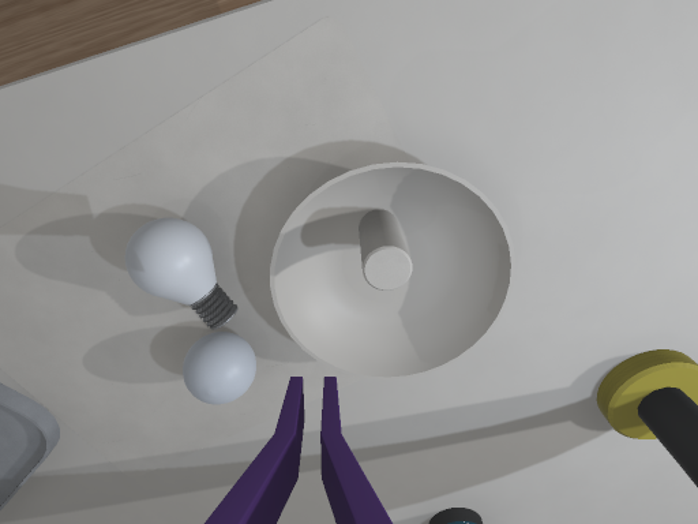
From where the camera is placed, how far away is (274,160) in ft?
0.923

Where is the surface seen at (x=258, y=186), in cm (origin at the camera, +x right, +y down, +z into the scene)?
(-6.4, -5.4, 28.9)

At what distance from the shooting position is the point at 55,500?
43.2 cm

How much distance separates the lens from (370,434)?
39.6 centimetres

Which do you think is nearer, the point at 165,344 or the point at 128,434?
the point at 165,344

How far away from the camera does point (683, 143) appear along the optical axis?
280 mm

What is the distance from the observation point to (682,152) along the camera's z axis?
0.927 feet

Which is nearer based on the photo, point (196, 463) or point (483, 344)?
point (483, 344)

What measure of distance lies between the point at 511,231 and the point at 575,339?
12.3cm

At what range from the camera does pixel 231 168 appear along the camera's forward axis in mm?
283

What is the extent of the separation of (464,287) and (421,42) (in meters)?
0.171

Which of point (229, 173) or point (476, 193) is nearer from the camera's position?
point (476, 193)

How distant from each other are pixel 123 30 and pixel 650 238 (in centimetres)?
107.9

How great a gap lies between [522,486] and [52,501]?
50.0 centimetres

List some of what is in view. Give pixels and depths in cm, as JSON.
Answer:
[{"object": "cylinder", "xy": [383, 251], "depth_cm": 23.1}, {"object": "ball", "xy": [220, 367], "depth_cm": 29.7}, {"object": "bowl", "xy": [413, 314], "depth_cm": 32.9}, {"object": "bulb", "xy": [179, 268], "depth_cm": 26.0}]

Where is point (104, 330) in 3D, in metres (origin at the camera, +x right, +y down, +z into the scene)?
(-0.205, 0.058, 0.340)

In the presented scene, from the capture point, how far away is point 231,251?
0.310 meters

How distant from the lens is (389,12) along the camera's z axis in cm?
24.5
